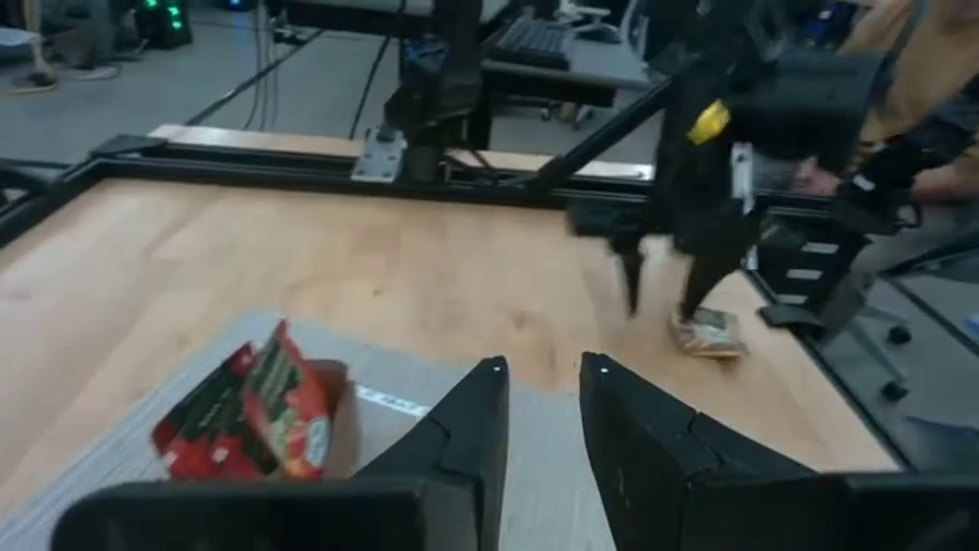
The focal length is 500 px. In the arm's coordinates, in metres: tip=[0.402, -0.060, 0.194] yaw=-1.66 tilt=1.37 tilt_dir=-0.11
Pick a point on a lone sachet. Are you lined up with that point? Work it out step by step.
Lone sachet: at (707, 332)
Going straight down, the gripper lands: below the picture
Error right in the picture ~ 0.199 m
Error up in the picture ~ 0.266 m
Picture right, in the arm's axes = (cos(yaw), sin(yaw)) = (cos(-1.66), sin(-1.66)) = (-0.089, -0.996)
Picture up, in the arm's axes = (-sin(yaw), cos(yaw)) = (0.996, -0.089)
Move = error right * picture right + error up * picture up = 0.199 * (-0.089, -0.996) + 0.266 * (0.996, -0.089) = (0.247, -0.222) m
New position = tip + move = (0.402, -0.060) + (0.247, -0.222) = (0.649, -0.282) m
Distance to move = sqrt(0.247**2 + (-0.222)**2) = 0.332 m
Lined up (within 0.02 m)? 0.332 >= 0.02, so no
